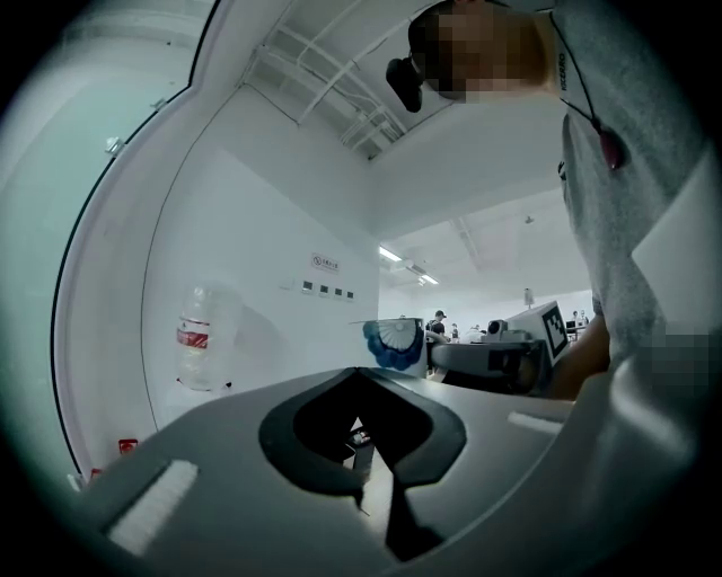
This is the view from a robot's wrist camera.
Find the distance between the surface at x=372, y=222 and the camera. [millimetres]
~1713mm
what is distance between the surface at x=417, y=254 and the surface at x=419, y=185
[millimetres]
~3015mm
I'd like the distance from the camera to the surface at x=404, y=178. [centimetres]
~162.7cm
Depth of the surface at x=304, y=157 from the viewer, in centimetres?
~115.1cm
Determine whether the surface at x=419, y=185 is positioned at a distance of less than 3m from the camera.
yes
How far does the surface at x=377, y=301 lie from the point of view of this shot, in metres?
~1.604m
